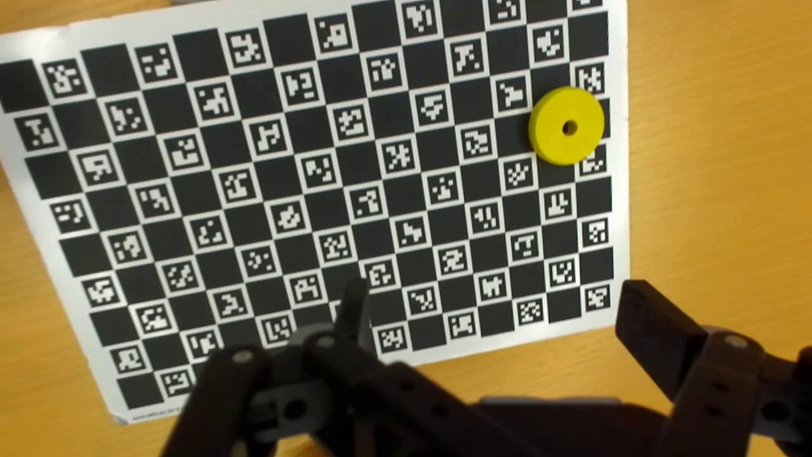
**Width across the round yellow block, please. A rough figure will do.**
roughly 37 millimetres

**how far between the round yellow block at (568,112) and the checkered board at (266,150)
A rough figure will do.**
It's about 146 millimetres.

